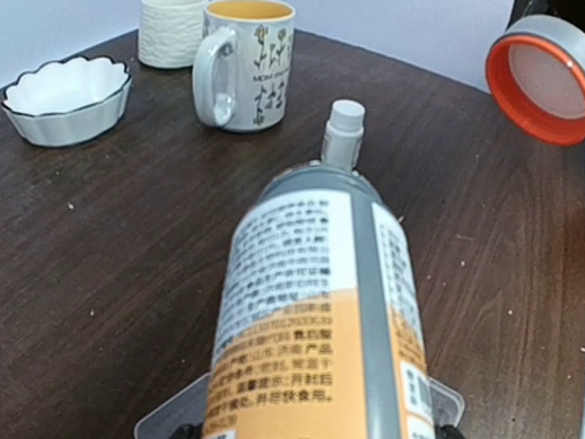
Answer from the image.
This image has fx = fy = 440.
Guess how far point x=224, y=121 is from the lens.
[1] 74 centimetres [2] 40 centimetres
2

depth check: point x=207, y=205 beyond point x=272, y=372?
[1] No [2] Yes
2

Looking at this photo, what's the depth of point x=494, y=196?
[1] 115 centimetres [2] 68 centimetres [3] 40 centimetres
3

Which of point x=540, y=318 and point x=93, y=167 is at the front, depth-wise?
[1] point x=540, y=318 [2] point x=93, y=167
1

Point x=243, y=47 from point x=540, y=318, distance?
[1] 33 centimetres [2] 88 centimetres [3] 54 centimetres
1

how far away is point x=272, y=372 from point x=207, y=205
[1] 28 centimetres [2] 61 centimetres [3] 13 centimetres
1

